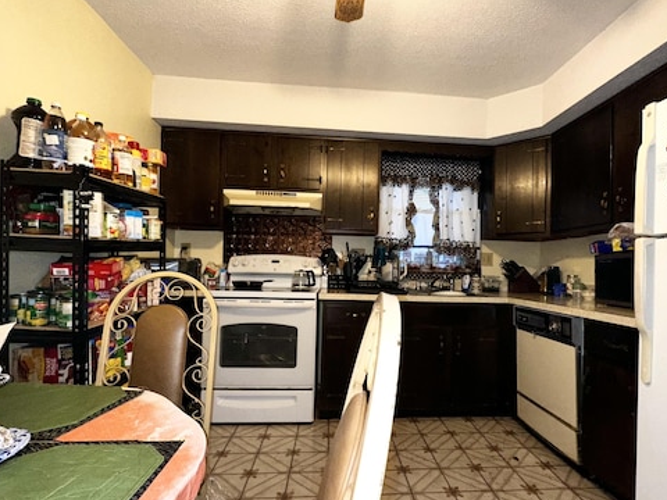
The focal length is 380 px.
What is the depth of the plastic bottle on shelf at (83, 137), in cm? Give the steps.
Opposite edges: (83, 113), (78, 165)
Real size ≈ 20.4 cm
Size in the image = sqrt((83 - 78)^2 + (165 - 113)^2) = 52 px
Depth = focal length * real size / size in the image = 380 * 20.4 / 52 = 149.1 cm
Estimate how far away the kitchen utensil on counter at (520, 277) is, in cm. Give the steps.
Opposite edges: (501, 262), (540, 292)
Real size ≈ 41.9 cm
Size in the image = sqrt((540 - 501)^2 + (292 - 262)^2) = 49 px
Depth = focal length * real size / size in the image = 380 * 41.9 / 49 = 324.9 cm
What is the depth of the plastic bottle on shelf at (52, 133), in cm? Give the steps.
Opposite edges: (54, 103), (51, 164)
Real size ≈ 23.1 cm
Size in the image = sqrt((54 - 51)^2 + (164 - 103)^2) = 61 px
Depth = focal length * real size / size in the image = 380 * 23.1 / 61 = 143.9 cm
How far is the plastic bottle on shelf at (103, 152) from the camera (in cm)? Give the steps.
Opposite edges: (102, 123), (103, 175)
Real size ≈ 22.2 cm
Size in the image = sqrt((103 - 102)^2 + (175 - 123)^2) = 52 px
Depth = focal length * real size / size in the image = 380 * 22.2 / 52 = 162.2 cm
